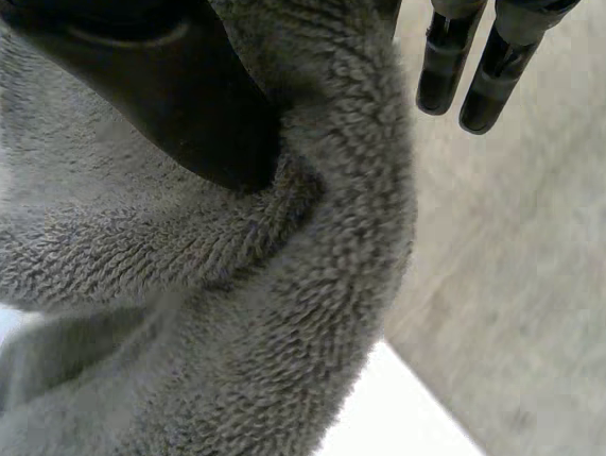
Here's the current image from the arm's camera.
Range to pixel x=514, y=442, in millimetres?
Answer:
Somewhere near 561 millimetres.
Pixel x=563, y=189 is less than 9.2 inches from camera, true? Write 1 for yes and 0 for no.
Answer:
0
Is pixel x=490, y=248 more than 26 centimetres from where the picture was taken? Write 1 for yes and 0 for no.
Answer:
1
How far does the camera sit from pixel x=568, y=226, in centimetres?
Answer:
Roughly 55.4 centimetres.
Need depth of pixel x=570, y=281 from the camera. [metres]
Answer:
Depth: 0.544 metres.
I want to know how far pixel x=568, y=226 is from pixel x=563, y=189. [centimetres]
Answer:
They're about 5.2 centimetres apart.
